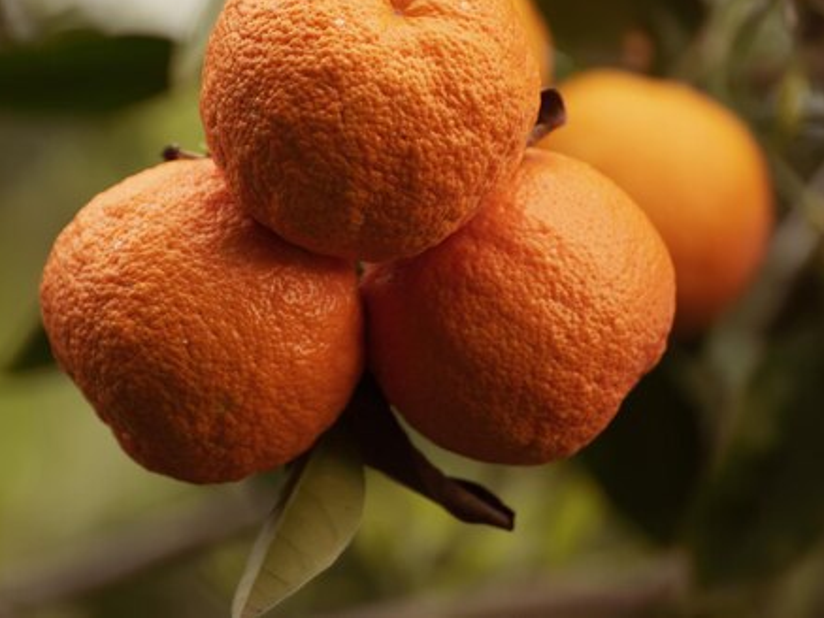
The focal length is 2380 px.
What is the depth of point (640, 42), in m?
0.720
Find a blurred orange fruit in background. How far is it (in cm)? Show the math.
Pixel: (677, 178)
Opposite edges: (598, 70), (749, 281)
Size in pixels = √((749 − 598)² + (281 − 70)²) = 259 px
True size ≈ 6.6 cm
Depth = focal length × true size / size in pixels = 2380 × 6.6 / 259 = 60.6 cm
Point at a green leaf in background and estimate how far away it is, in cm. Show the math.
Pixel: (775, 466)
Opposite edges: (728, 583), (823, 326)
Size in pixels = √((823 − 728)² + (583 − 326)²) = 274 px
True size ≈ 7.3 cm
Depth = focal length × true size / size in pixels = 2380 × 7.3 / 274 = 63.4 cm
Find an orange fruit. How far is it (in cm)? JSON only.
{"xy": [366, 91], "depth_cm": 46.3}
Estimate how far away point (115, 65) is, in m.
0.651
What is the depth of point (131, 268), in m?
0.481
